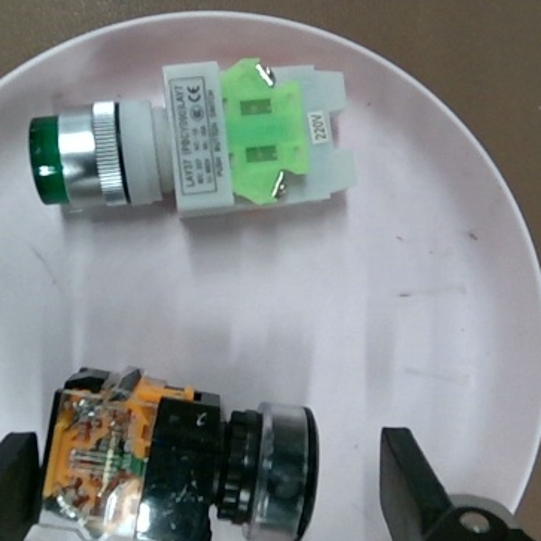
how much up/down does the arm need to go, in the gripper's own frame, to face the pale pink plate at column 440, row 309 straight on
a. up by 3.5 cm
b. down by 3.5 cm
a. up by 3.5 cm
How far to the side of the end effector does the pale pink plate at column 440, row 309 lie?
a. right by 6.9 cm
b. left by 6.9 cm
a. right by 6.9 cm
Left/right offset of the green switch at column 191, row 140 with respect to the end effector?
Left by 0.4 cm
How far does the hand need to go straight ahead to be even with the pale pink plate at column 440, row 309?
a. 1.7 cm
b. 3.6 cm
a. 1.7 cm
L/R offset to the orange switch at column 176, row 458 from the tips?
Left by 0.7 cm
